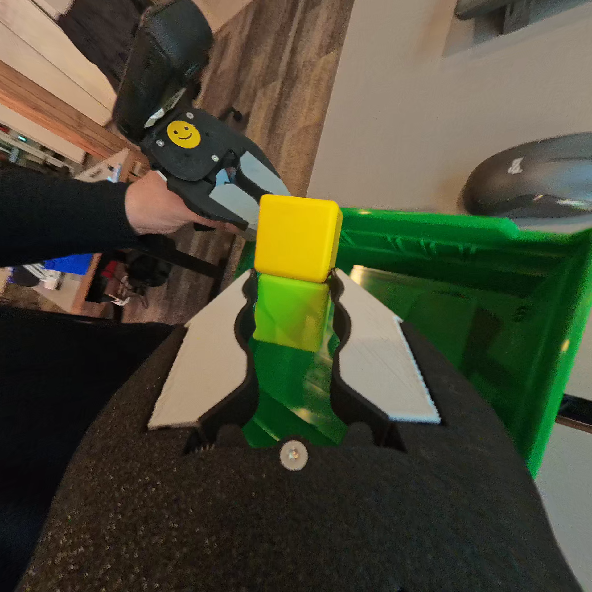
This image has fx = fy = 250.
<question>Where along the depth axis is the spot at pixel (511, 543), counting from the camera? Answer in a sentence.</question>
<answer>From the viewpoint of this photo, the spot at pixel (511, 543) is 4.1 centimeters away.</answer>
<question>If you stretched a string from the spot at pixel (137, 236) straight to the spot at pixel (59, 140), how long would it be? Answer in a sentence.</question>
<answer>The segment joining the spot at pixel (137, 236) and the spot at pixel (59, 140) has a length of 700.0 centimeters.</answer>
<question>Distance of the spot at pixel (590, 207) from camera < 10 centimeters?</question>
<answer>no</answer>
